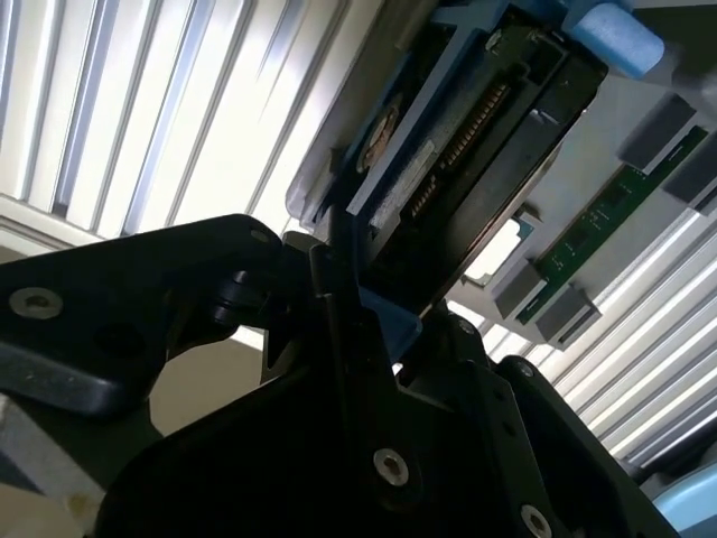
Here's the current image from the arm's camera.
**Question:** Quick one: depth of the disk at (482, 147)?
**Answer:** 11.7 centimeters.

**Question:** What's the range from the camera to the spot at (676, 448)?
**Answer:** 37.8 centimeters.

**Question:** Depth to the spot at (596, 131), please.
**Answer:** 23.7 centimeters.

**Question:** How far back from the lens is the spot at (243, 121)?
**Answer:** 23.8 centimeters.

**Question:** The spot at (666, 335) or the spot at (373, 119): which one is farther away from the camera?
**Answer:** The spot at (666, 335).

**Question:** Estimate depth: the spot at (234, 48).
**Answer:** 22.0 centimeters.

